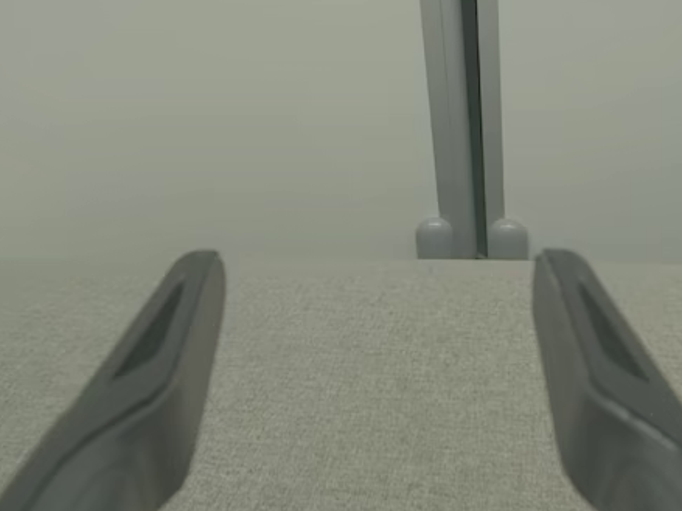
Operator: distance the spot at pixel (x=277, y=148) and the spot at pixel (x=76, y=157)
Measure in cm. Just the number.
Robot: 23.1
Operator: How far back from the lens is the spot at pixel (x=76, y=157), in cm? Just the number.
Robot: 83.0
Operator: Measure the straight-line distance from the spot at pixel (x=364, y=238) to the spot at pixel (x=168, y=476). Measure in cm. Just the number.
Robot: 70.6
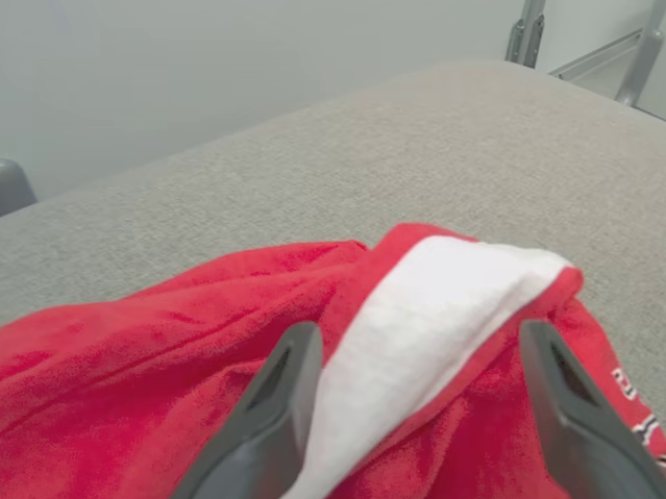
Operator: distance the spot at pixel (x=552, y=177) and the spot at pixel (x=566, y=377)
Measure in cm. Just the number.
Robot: 35.2
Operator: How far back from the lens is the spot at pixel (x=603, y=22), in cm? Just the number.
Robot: 122.7
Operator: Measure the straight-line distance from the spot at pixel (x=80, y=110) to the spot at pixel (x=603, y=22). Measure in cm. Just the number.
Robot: 120.1
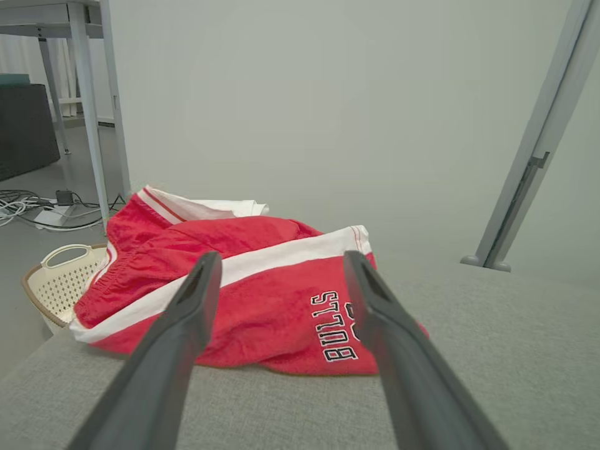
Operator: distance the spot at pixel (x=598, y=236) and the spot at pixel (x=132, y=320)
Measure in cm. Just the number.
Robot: 90.1
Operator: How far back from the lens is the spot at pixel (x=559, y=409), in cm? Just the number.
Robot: 22.4
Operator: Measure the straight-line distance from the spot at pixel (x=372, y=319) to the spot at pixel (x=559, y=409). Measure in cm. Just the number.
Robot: 25.9
